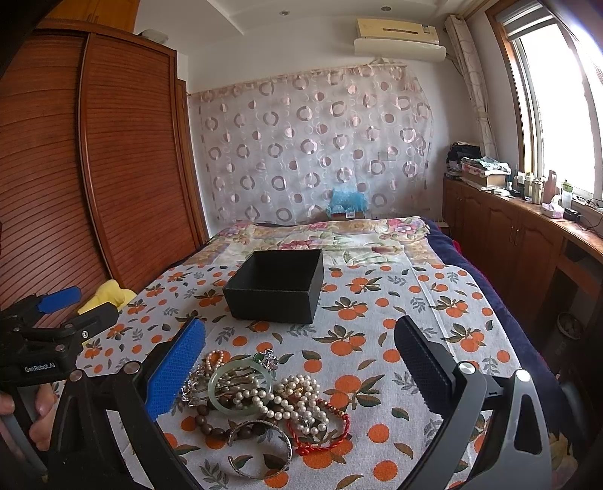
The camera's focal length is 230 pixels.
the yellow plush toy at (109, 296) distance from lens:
55.1 centimeters
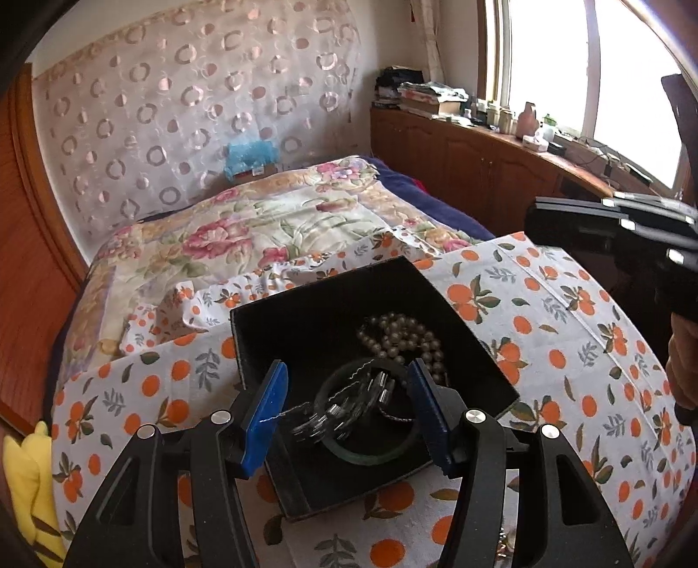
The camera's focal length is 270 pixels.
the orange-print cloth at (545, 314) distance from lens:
21.8 centimeters
